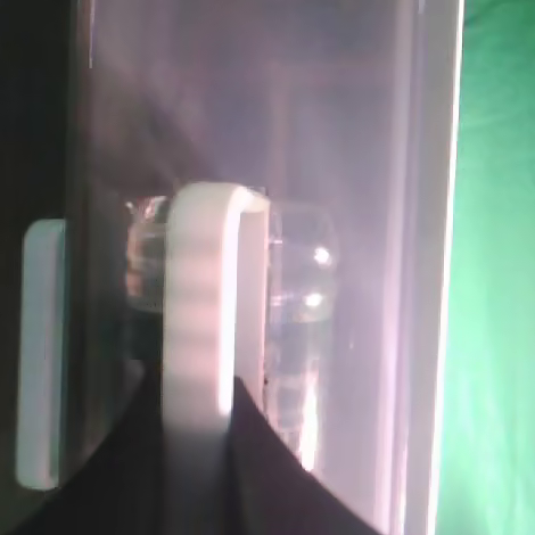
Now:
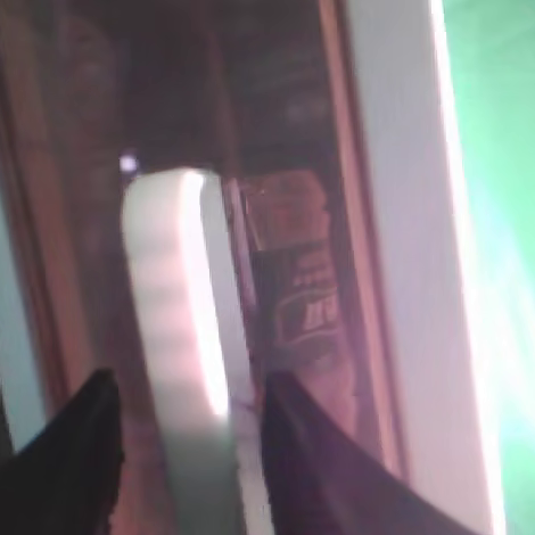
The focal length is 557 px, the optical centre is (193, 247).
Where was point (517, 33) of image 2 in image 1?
[497, 164]
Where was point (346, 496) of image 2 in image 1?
on the gripper
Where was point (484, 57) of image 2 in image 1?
[470, 176]
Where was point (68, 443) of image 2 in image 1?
on the gripper
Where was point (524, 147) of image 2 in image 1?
[486, 247]
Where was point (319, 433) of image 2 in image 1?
on the gripper
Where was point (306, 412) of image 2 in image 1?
on the gripper
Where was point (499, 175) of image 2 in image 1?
[465, 264]
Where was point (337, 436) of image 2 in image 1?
on the gripper
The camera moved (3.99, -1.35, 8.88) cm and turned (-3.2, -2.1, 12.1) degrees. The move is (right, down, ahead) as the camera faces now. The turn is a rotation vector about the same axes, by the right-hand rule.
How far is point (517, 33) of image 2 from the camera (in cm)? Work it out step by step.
Match in image 1: (497, 164)
Lens distortion: small
Without the rotation = (497, 164) rotated by (3.2, 2.1, -12.1) degrees = (500, 64)
Disparity in y = 64 − 33 = 31 px
Pixels from centre = 64 − 247 = -183 px
Depth = (focal length × move down − pixels from centre × move ahead) ÷ disparity = (557 × (-1.35) − (-183) × 8.88) ÷ 31 = (-751.95 − (-1625.04)) ÷ 31 = 873.09 ÷ 31 = 28.2 cm
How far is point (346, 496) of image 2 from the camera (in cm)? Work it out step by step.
Match in image 1: it moves with the camera, so can't triangulate
Depth by eye ≈ 7.3 cm
